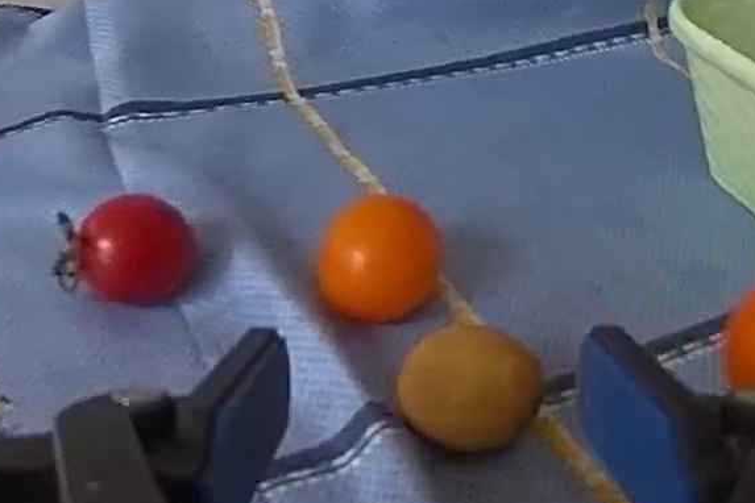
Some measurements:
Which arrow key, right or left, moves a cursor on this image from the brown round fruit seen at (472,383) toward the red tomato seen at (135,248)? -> left
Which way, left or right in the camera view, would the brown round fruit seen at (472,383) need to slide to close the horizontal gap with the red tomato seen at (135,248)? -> left
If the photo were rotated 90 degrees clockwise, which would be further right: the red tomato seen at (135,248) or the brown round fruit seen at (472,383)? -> the red tomato
